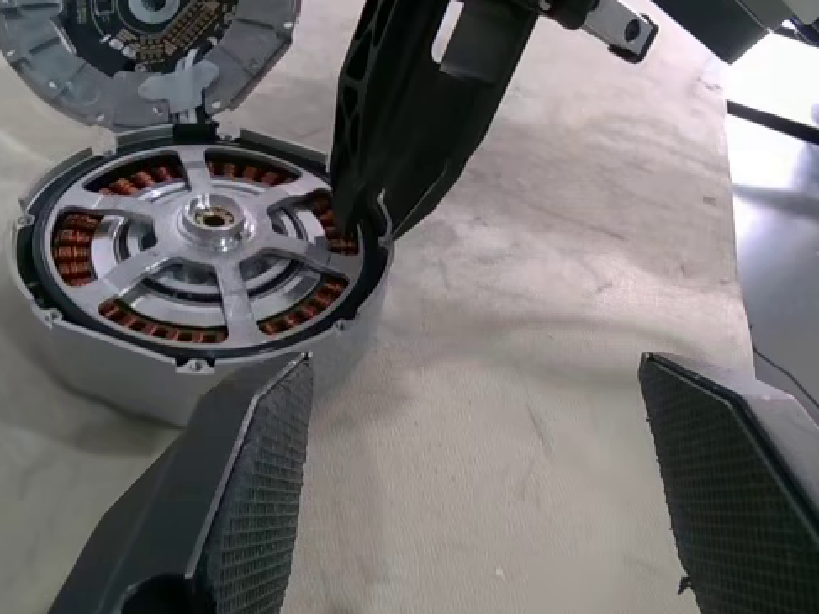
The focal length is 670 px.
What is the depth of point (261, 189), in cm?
18.9
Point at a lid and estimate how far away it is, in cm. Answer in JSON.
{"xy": [138, 17], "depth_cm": 17.4}
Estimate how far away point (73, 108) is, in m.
0.175
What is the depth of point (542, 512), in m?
0.169
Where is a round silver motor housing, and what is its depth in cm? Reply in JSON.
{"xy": [153, 372], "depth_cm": 14.7}
